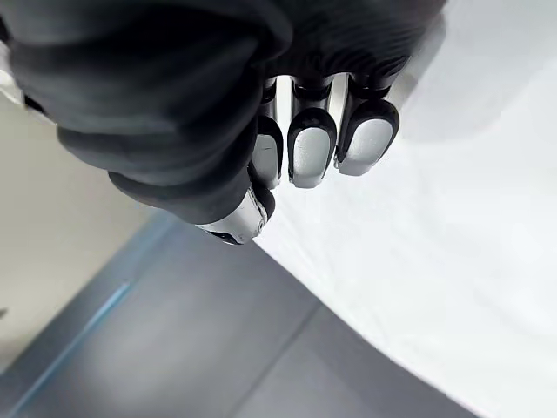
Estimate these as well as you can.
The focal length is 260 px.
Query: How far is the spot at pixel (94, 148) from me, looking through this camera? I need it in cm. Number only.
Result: 6
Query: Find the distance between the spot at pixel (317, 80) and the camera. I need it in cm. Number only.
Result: 9
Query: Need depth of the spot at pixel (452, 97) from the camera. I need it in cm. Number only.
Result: 11
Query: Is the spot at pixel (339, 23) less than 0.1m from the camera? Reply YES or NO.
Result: YES
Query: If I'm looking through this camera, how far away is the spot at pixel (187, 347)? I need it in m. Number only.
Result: 1.08
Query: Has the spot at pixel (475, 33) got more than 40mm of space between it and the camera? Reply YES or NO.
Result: YES
